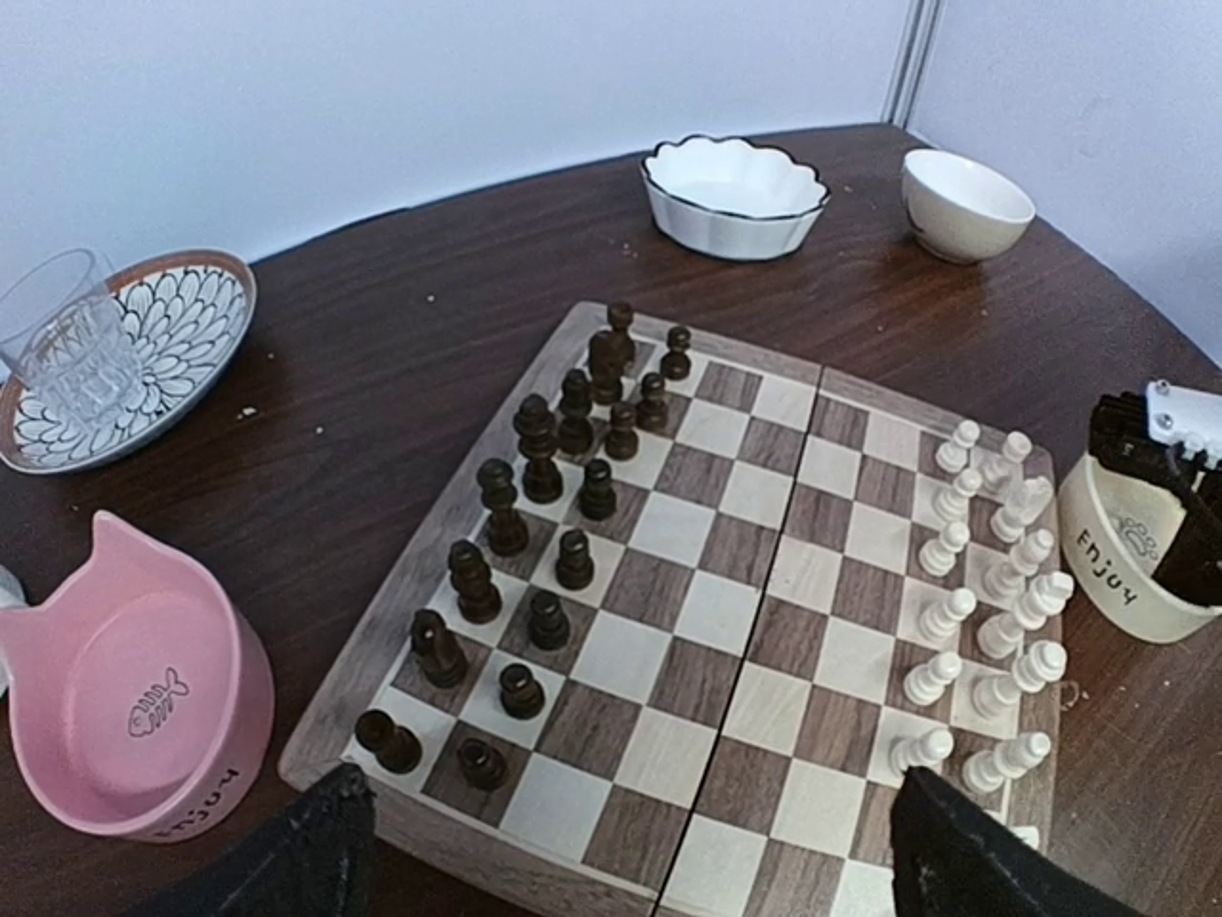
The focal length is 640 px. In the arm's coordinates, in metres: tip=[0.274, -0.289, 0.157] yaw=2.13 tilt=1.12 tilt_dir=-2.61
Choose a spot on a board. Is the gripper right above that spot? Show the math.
Board: pixel (697, 772)
Going straight down, the gripper lands at: (613, 870)
Gap right in the image ≈ 0.028 m
Gap up in the image ≈ 0.035 m
Image right, in the arm's axes = (cos(yaw), sin(yaw)) = (cos(2.13), sin(2.13)) = (-0.531, 0.848)
Image up, in the arm's axes = (-sin(yaw), cos(yaw)) = (-0.848, -0.531)
Move = gap right × image right + gap up × image up = 0.028 × (-0.531, 0.848) + 0.035 × (-0.848, -0.531) = (-0.045, 0.005) m
Target = tip + move = (0.274, -0.289) + (-0.045, 0.005) = (0.229, -0.284) m
Length of the move = √((-0.045)² + 0.005²) = 0.045 m
Lined up (within 0.02 m)? 0.045 ≥ 0.02, so no
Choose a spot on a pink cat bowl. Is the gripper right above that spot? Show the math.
Pink cat bowl: pixel (138, 669)
Going straight down, the gripper lands at: (613, 870)
Gap right in the image ≈ -0.217 m
Gap up in the image ≈ 0.055 m
Image right, in the arm's axes = (cos(yaw), sin(yaw)) = (cos(2.13), sin(2.13)) = (-0.531, 0.848)
Image up, in the arm's axes = (-sin(yaw), cos(yaw)) = (-0.848, -0.531)
Move = gap right × image right + gap up × image up = -0.217 × (-0.531, 0.848) + 0.055 × (-0.848, -0.531) = (0.069, -0.213) m
Target = tip + move = (0.274, -0.289) + (0.069, -0.213) = (0.343, -0.502) m
Length of the move = √(0.069² + (-0.213)²) = 0.224 m
Lined up (within 0.02 m)? 0.224 ≥ 0.02, so no
